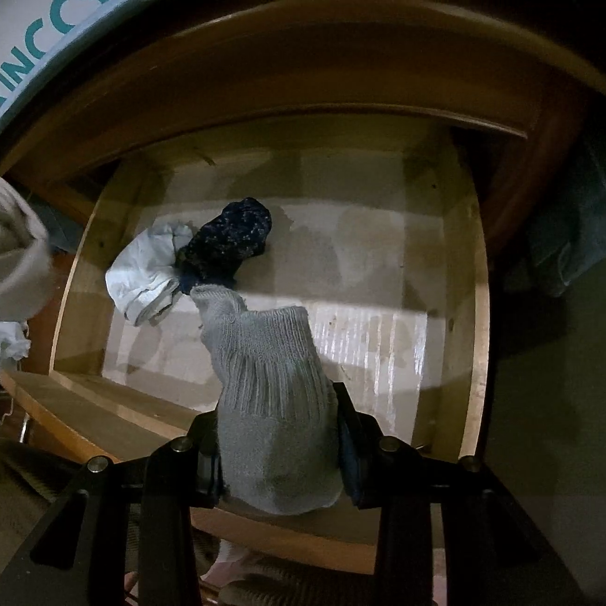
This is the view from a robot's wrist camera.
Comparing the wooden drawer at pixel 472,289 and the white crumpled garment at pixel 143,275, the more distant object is the white crumpled garment.
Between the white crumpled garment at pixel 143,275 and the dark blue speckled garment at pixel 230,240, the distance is 3.8 in.
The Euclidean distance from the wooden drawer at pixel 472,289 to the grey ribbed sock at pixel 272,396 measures 5.7 in.
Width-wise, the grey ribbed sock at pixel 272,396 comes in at 1.6 in.
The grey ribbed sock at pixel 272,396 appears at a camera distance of 3.7 in.
